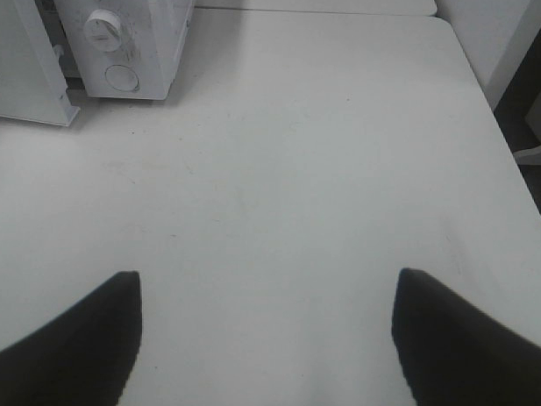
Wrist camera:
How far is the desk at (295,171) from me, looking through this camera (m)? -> 0.475
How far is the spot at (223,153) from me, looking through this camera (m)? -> 0.487
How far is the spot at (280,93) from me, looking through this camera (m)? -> 0.557
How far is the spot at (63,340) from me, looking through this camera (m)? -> 0.082
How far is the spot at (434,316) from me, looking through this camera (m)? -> 0.098
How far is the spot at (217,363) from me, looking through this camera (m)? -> 0.349
